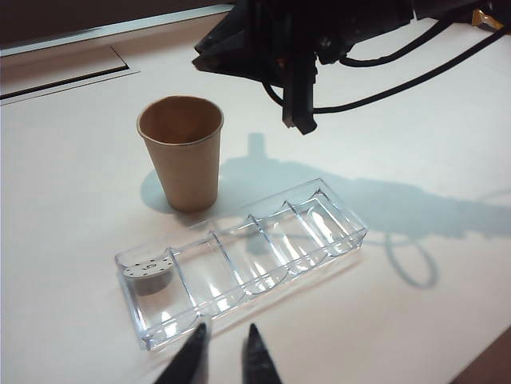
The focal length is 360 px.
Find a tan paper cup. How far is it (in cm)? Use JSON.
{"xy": [180, 127], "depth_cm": 35.5}
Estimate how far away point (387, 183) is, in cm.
39.9
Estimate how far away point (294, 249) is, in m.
0.331
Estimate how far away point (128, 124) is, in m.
0.459
